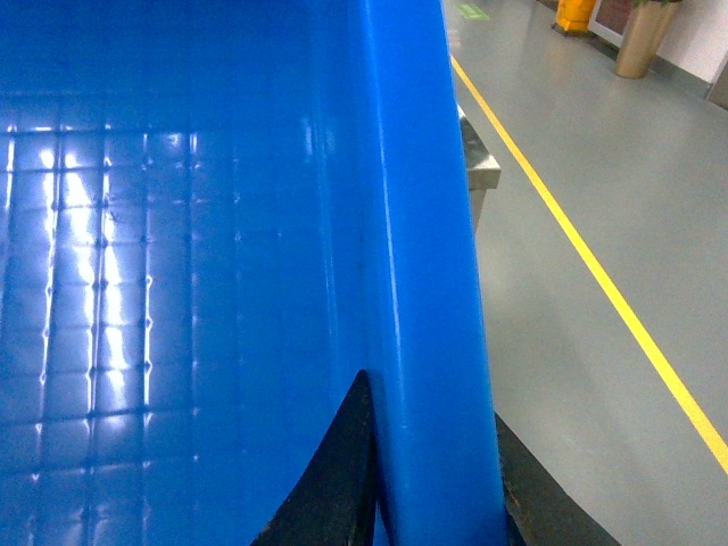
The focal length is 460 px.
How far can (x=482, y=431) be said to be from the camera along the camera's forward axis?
0.066 meters

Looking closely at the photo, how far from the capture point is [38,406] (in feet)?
0.666

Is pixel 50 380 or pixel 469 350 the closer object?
pixel 469 350

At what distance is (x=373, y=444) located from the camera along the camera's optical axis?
0.236 feet

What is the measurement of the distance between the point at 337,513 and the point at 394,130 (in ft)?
0.190

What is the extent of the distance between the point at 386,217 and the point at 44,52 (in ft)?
0.844

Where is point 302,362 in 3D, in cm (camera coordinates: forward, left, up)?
(21.2, 3.3, -3.6)

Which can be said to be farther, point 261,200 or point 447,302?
point 261,200

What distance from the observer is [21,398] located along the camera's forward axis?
0.667 ft

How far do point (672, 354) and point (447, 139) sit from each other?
5.802ft

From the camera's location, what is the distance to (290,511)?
6.2 cm

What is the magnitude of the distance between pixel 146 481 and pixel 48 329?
8.4 cm

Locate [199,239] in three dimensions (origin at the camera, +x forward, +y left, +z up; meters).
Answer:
(0.224, 0.085, 0.022)

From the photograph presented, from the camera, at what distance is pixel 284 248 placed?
224 millimetres

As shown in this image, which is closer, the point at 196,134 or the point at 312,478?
the point at 312,478

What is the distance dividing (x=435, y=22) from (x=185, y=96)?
195 mm

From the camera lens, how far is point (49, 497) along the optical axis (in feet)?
0.635

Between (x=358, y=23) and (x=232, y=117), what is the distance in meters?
0.171

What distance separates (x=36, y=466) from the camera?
0.196 meters

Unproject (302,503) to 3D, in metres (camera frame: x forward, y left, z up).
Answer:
(0.062, 0.010, -0.030)

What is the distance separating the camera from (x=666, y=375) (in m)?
1.437
